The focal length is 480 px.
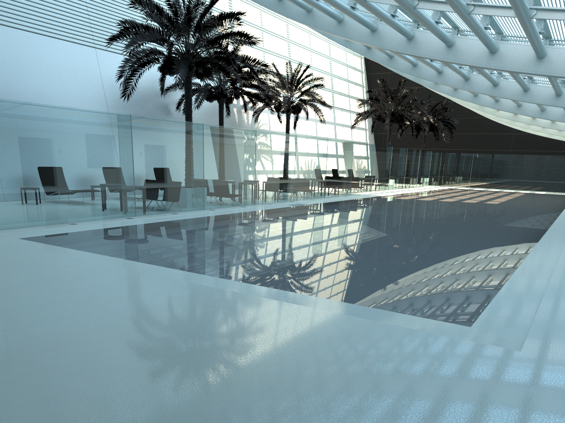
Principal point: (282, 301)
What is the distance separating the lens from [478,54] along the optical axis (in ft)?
34.5

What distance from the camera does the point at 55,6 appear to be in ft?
58.4

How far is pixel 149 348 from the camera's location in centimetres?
424

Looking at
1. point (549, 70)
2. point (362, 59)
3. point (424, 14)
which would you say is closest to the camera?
point (424, 14)

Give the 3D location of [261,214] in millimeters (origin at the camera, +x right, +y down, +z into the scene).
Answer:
(-675, -2750, 15295)

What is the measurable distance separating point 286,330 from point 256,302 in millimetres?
1009

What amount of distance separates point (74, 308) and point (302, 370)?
9.26 ft

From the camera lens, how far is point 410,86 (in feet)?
133

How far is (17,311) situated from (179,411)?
9.52ft

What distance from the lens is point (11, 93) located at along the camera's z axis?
16344mm

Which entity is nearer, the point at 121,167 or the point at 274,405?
the point at 274,405

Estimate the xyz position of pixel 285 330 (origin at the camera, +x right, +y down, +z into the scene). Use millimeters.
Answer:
(30, 299, 4807)

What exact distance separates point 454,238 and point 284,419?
970 centimetres

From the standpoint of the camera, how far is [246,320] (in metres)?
5.08

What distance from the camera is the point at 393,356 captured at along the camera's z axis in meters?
4.27

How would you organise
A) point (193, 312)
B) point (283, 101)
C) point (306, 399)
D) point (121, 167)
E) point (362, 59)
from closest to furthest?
1. point (306, 399)
2. point (193, 312)
3. point (121, 167)
4. point (283, 101)
5. point (362, 59)

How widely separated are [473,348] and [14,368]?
396 centimetres

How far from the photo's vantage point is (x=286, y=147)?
62.5 ft

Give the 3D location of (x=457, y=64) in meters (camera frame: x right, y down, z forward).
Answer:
(3.96, -5.37, 10.88)

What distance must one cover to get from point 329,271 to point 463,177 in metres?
35.3

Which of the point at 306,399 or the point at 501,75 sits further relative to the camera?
the point at 501,75

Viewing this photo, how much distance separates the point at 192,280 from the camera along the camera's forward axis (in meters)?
6.76

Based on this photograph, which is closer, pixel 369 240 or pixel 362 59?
pixel 369 240
